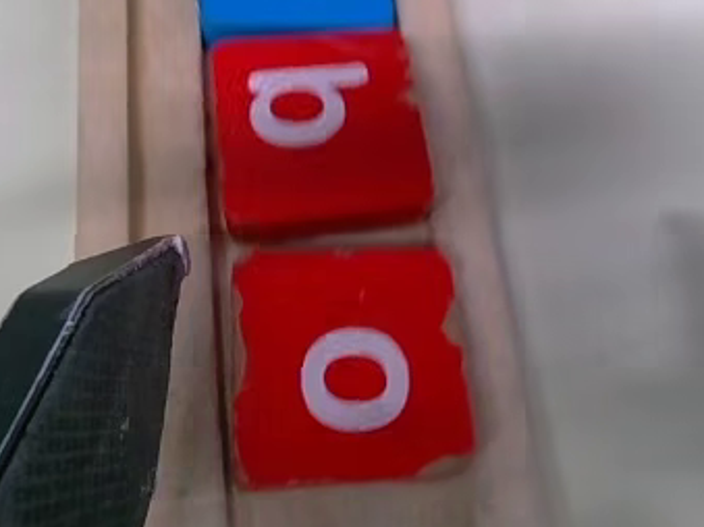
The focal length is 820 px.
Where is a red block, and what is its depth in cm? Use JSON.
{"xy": [354, 386], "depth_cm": 10.4}
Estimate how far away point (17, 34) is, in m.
0.12
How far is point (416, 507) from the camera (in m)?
0.10
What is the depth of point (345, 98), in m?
0.12
